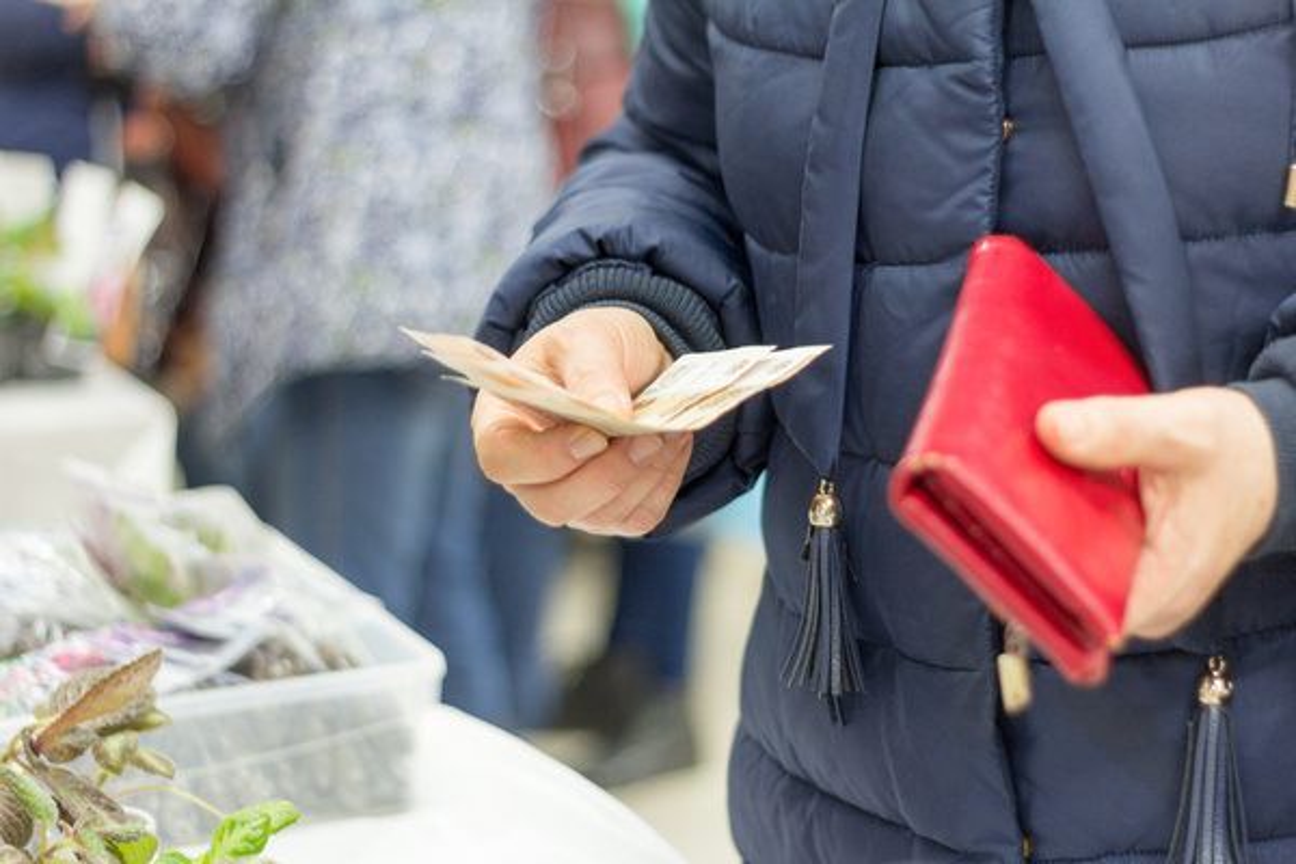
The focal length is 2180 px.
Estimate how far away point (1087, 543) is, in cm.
71.2
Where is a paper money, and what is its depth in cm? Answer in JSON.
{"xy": [653, 405], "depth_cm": 88.3}
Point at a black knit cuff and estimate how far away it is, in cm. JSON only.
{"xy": [659, 314], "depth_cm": 98.8}
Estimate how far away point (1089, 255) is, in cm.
87.3
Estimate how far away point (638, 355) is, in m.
0.95
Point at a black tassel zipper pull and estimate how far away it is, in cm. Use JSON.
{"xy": [826, 612], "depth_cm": 91.9}
